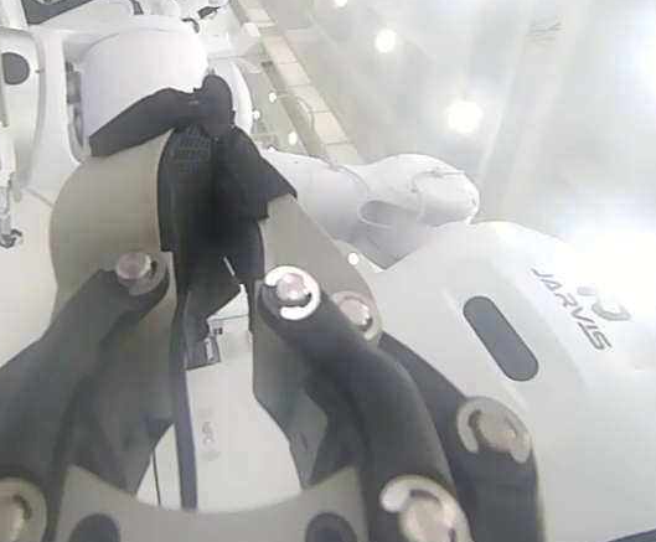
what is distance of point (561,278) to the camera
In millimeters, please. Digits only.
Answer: 467
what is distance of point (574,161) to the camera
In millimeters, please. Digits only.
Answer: 4480
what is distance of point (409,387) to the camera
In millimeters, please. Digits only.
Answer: 85
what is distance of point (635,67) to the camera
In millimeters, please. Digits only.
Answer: 3798
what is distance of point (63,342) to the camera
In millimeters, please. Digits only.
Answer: 82
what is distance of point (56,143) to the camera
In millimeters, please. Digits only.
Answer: 228
